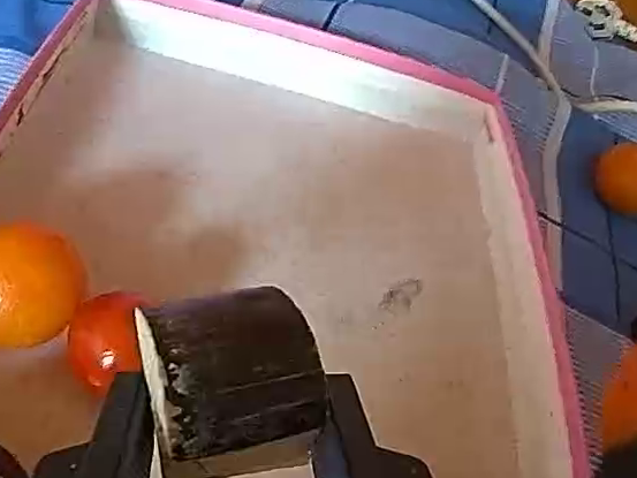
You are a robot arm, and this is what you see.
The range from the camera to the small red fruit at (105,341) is 6.8 inches.
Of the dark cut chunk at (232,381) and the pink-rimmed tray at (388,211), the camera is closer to the dark cut chunk.
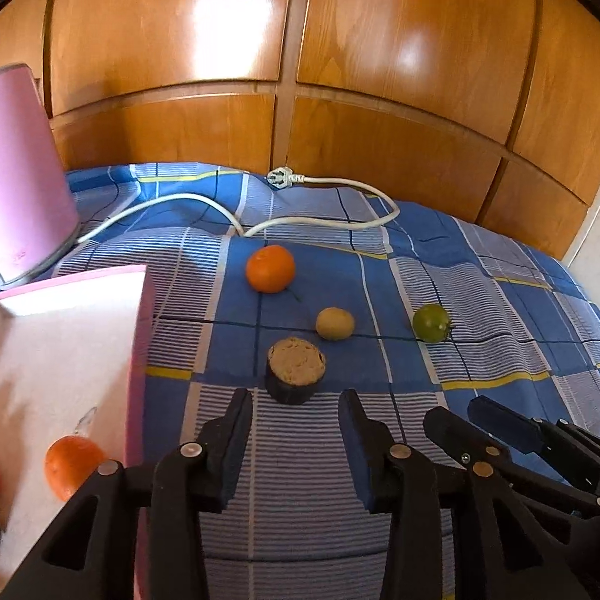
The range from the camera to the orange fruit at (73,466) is 3.5 inches.
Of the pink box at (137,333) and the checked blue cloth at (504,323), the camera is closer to the pink box.
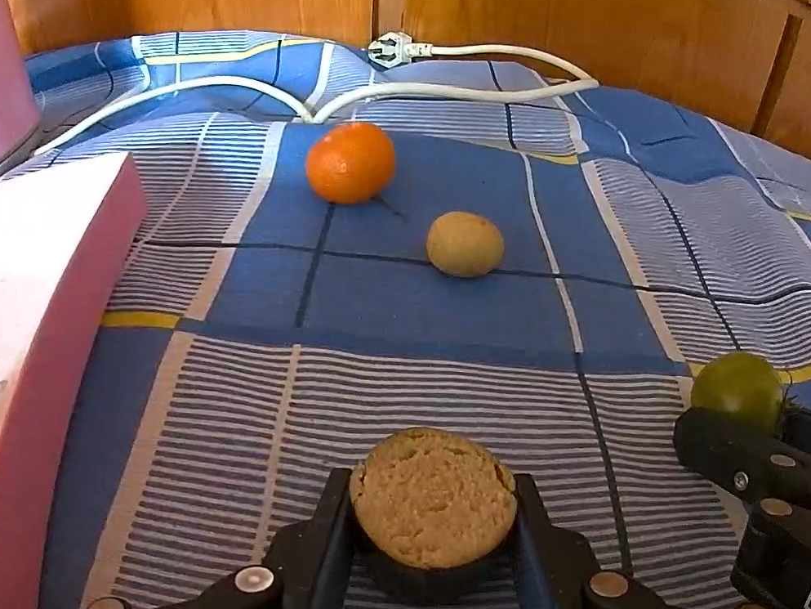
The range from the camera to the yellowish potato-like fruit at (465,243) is 7.1 inches.
